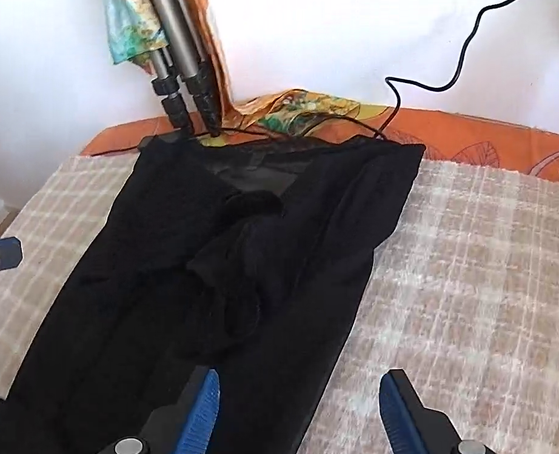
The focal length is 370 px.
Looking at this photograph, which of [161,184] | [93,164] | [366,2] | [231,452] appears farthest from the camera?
[93,164]

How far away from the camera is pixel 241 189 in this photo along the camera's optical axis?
29.0 cm

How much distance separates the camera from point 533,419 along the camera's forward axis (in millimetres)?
121

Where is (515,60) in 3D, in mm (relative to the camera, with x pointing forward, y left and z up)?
(237, -183, 141)

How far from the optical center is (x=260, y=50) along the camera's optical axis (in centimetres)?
35.0

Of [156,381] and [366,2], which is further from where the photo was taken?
[366,2]

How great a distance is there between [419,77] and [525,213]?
0.16m

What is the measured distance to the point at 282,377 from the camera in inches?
6.48

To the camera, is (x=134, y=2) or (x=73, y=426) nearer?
(x=73, y=426)

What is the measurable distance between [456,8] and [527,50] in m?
0.06

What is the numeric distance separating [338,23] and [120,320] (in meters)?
0.29

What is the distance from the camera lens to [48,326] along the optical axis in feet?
0.78

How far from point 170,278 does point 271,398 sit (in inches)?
4.24

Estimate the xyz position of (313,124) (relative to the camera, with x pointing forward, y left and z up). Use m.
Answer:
(0.327, -0.030, 0.092)

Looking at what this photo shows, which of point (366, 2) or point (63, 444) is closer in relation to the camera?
point (63, 444)

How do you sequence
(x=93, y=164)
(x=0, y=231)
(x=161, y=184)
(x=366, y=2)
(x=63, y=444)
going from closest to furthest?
(x=63, y=444), (x=366, y=2), (x=161, y=184), (x=93, y=164), (x=0, y=231)

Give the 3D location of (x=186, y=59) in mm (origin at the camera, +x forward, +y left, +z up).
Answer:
(327, 88, 162)

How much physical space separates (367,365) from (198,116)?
1.076 feet

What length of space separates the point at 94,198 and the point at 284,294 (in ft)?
0.89

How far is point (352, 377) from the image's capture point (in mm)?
164

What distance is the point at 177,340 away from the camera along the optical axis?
19.0cm

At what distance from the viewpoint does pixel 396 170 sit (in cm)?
23.2

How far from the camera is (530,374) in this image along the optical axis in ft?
0.45
